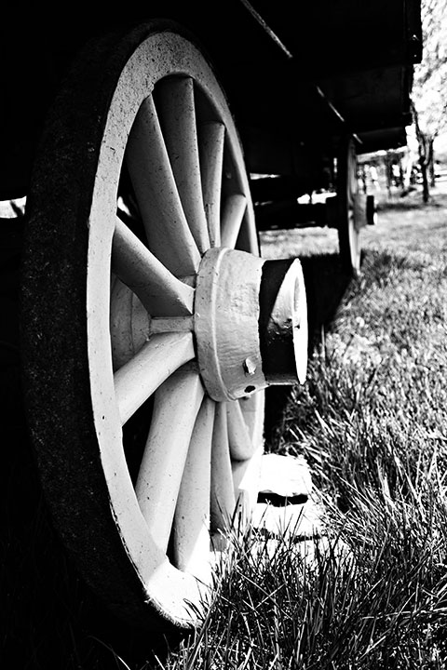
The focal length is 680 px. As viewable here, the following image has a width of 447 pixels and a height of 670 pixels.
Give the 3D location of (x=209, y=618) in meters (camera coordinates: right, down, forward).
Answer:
(-0.02, 0.47, 1.11)

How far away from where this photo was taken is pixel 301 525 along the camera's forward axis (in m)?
1.69

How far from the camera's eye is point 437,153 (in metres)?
28.0

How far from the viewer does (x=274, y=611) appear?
1187mm

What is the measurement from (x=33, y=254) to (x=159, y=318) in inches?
16.2

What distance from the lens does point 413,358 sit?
2531mm

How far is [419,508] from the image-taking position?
4.70 feet

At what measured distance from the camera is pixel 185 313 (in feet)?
4.10

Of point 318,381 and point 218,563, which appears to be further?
point 318,381

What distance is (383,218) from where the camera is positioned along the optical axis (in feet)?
40.6

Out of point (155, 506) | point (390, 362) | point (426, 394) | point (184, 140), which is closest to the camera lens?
point (155, 506)

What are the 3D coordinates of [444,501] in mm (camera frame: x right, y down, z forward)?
(475, 357, 1451)

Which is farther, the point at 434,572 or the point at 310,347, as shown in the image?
the point at 310,347

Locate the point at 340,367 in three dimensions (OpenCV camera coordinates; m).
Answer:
(0.42, 0.12, 2.42)

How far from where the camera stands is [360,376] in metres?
2.35

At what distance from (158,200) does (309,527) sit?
921 mm

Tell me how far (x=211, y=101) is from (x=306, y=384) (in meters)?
1.17

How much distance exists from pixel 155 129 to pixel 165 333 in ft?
1.18

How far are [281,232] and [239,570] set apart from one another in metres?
9.01

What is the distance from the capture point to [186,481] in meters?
1.32

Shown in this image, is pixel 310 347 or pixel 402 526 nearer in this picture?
pixel 402 526

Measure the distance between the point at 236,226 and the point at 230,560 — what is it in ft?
2.62

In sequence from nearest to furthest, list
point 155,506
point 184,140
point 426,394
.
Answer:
point 155,506 < point 184,140 < point 426,394
